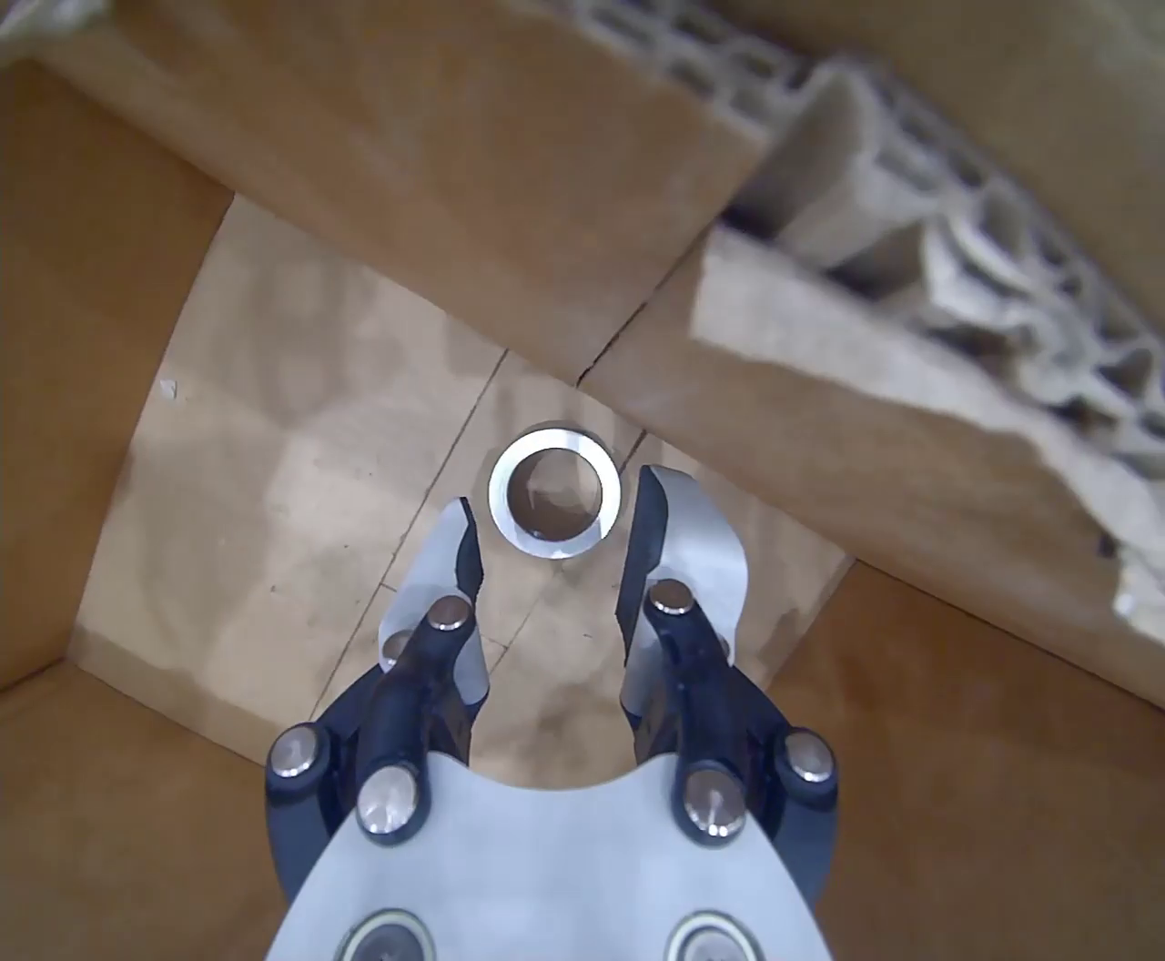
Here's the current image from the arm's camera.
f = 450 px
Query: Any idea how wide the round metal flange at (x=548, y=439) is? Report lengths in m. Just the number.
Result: 0.050
